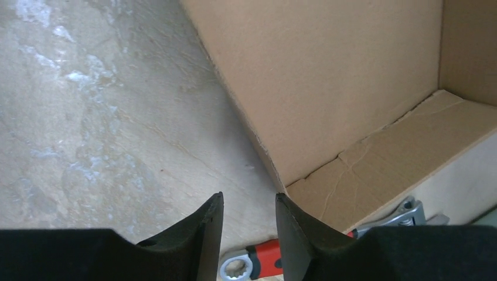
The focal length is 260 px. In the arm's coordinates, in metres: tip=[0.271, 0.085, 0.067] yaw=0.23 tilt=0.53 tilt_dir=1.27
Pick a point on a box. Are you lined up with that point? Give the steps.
Box: at (359, 78)
Spot straight below the gripper: (229, 152)
Offset right in the image ≈ 0.104 m
Offset up in the image ≈ 0.055 m
Image right, in the arm's axes = (cos(yaw), sin(yaw)) = (cos(0.23), sin(0.23)) = (0.974, 0.228)
Image up, in the arm's axes = (-sin(yaw), cos(yaw)) = (-0.228, 0.974)
Move = offset right · image right + offset up · image up = 0.104 · (0.974, 0.228) + 0.055 · (-0.228, 0.974) = (0.089, 0.077) m
New position = tip + move = (0.271, 0.085) + (0.089, 0.077) = (0.360, 0.162) m
Length of the move = √(0.089² + 0.077²) = 0.118 m
Lined up (within 0.02 m)? 0.118 ≥ 0.02, so no
